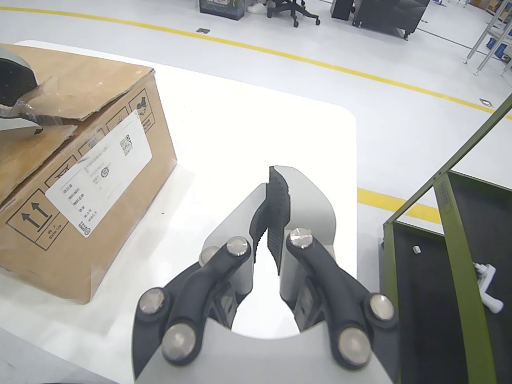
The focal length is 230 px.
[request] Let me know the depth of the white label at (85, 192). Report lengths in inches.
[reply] about 9 inches
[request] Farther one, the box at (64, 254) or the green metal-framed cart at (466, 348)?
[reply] the green metal-framed cart
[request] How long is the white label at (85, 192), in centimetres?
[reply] about 12 centimetres
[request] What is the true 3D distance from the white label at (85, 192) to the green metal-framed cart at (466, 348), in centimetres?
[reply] about 71 centimetres
